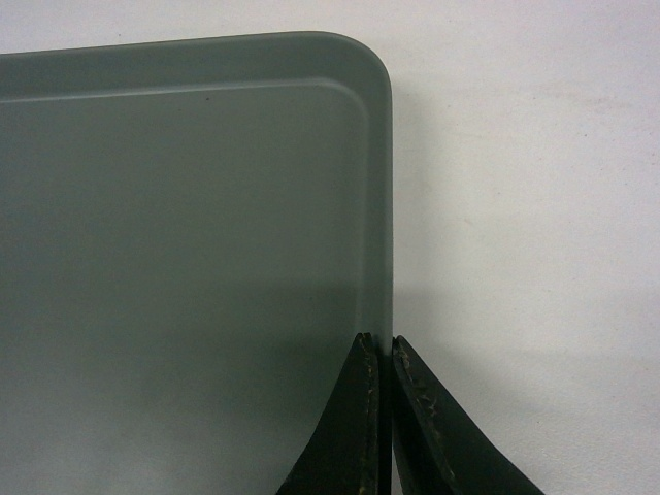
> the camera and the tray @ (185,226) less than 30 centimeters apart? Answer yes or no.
yes
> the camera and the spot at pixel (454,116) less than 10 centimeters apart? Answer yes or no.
no
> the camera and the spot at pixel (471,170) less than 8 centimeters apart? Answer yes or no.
no
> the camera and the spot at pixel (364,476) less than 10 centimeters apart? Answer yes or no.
yes
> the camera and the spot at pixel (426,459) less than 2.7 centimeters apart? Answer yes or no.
no
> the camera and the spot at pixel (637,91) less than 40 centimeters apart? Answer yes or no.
yes
